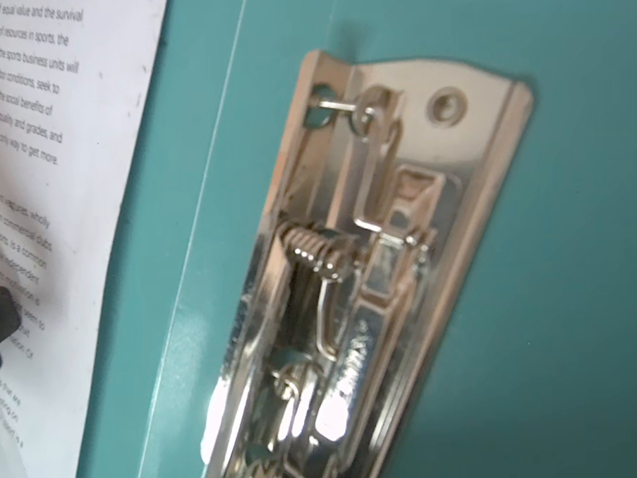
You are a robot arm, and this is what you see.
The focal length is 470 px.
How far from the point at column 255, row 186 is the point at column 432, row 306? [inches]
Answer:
1.6
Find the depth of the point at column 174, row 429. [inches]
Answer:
4.5
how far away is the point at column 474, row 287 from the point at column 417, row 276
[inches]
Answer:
0.3
